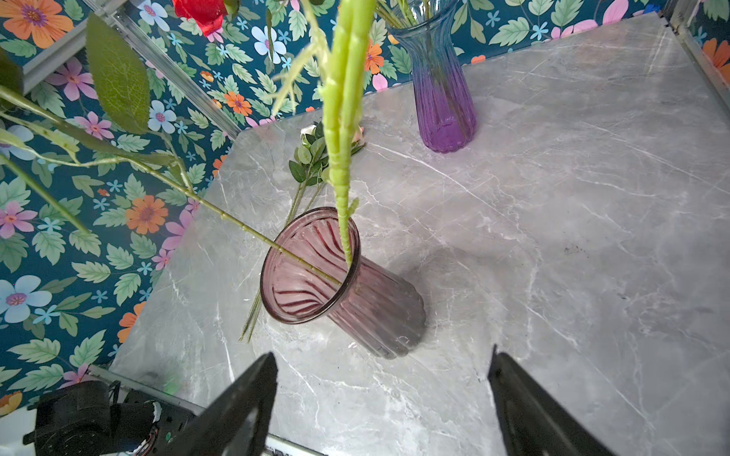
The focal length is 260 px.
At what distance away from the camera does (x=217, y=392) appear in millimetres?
437

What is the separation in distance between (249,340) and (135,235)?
52.5cm

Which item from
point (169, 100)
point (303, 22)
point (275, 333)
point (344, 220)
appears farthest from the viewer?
point (169, 100)

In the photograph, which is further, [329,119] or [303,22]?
[303,22]

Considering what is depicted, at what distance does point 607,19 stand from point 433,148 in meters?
0.43

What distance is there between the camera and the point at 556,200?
369mm

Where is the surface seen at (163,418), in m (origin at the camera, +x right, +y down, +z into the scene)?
(-0.379, 0.321, 0.439)

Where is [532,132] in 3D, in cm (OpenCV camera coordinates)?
(25.7, -14.1, 44.0)

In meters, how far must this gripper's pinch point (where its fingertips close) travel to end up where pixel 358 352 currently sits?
0.31

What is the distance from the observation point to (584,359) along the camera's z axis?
0.28 m

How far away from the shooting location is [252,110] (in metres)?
0.86

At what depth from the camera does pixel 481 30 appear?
563 mm

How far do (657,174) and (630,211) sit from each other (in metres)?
0.06

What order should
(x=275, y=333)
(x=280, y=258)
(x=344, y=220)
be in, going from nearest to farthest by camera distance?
(x=344, y=220) → (x=280, y=258) → (x=275, y=333)

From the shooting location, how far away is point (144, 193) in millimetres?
724

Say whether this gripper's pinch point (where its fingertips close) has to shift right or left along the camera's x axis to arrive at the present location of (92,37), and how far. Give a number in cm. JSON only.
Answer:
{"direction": "left", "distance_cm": 18.4}

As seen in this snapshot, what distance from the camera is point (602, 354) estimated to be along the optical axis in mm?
273

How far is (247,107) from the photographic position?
860 millimetres

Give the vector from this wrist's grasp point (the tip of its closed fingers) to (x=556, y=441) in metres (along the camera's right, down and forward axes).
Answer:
(0.039, -0.005, -0.039)

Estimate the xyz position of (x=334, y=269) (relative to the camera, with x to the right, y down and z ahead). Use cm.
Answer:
(-4.9, 4.9, 26.3)

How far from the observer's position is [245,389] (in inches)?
3.17

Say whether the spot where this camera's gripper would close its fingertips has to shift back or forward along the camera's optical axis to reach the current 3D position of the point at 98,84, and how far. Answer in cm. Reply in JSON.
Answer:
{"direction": "forward", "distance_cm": 7.0}

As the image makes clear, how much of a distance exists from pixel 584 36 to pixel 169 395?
1.02 meters

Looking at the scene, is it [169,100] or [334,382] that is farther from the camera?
[169,100]

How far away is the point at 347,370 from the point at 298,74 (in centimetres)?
71.5

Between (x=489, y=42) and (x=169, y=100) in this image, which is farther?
(x=169, y=100)

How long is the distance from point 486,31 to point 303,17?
0.42 m
